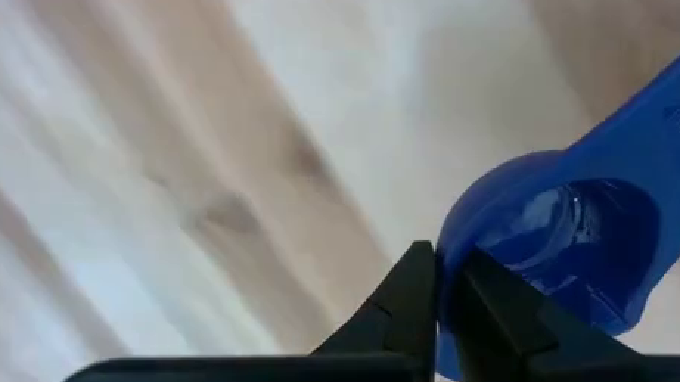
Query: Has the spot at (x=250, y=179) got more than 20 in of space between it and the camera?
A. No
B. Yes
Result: A. No
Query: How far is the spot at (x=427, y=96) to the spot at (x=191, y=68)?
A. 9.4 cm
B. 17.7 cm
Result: A. 9.4 cm
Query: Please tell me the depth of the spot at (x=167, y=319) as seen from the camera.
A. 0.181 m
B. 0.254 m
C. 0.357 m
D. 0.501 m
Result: B. 0.254 m
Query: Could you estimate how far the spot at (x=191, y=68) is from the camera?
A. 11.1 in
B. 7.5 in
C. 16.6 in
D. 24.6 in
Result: B. 7.5 in
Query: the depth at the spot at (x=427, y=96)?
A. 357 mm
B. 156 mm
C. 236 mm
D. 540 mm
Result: B. 156 mm
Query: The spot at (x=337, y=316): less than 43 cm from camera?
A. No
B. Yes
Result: B. Yes
